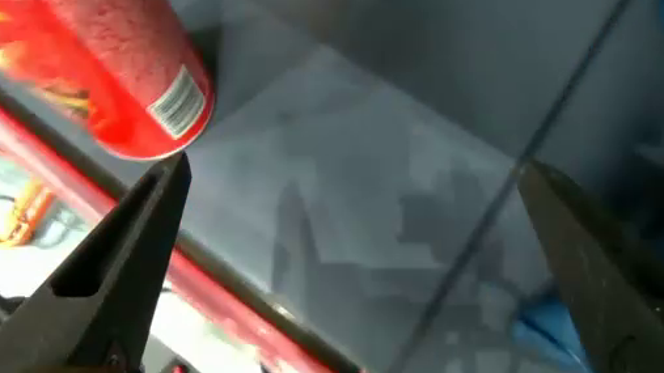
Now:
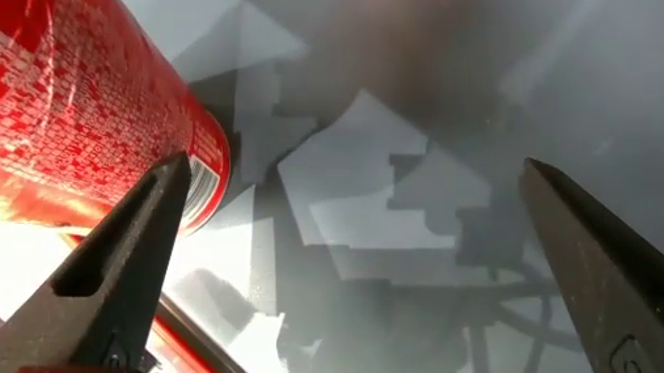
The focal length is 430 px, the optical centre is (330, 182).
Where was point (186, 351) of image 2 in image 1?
[106, 203]
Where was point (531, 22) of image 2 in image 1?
out of view
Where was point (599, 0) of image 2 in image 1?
out of view
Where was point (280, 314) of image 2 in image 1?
hidden
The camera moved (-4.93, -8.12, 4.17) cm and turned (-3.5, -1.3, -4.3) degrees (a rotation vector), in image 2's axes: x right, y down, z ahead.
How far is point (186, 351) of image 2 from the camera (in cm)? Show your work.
Same point in image 1: (106, 203)
Lens distortion: small
Corrected for the turn = (106, 203) rotated by (3.5, 1.3, 4.3) degrees = (118, 160)
Parallax in y = 160 − 351 = -191 px
Pixels from centre = 160 − 182 = -22 px
Depth = (focal length × move down − pixels from centre × move ahead) ÷ parallax = (430 × (-8.12) − (-22) × 4.17) ÷ (-191) = (-3491.6 − (-91.74)) ÷ (-191) = -3399.86 ÷ (-191) = 17.8 cm
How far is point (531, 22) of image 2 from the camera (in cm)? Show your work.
Same point in image 1: out of view, so can't triangulate
Depth by eye ≈ 21.2 cm
